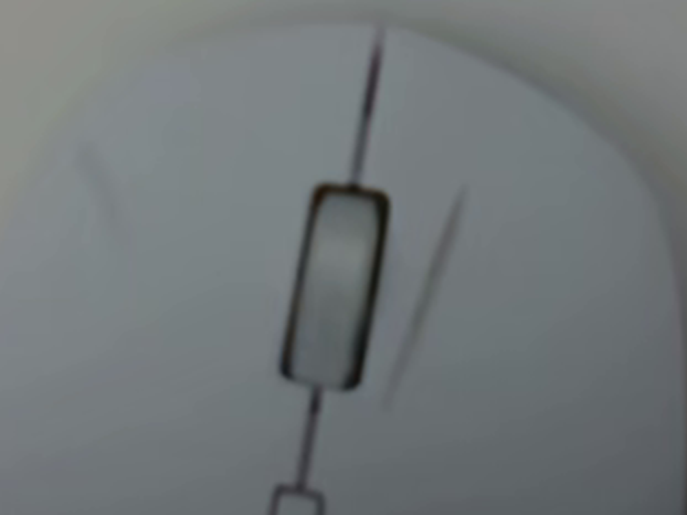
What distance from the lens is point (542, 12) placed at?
0.141 m

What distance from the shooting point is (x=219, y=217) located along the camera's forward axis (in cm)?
10.7

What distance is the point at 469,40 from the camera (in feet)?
0.463

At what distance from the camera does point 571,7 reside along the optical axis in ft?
0.465

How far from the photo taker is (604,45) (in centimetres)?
14.2
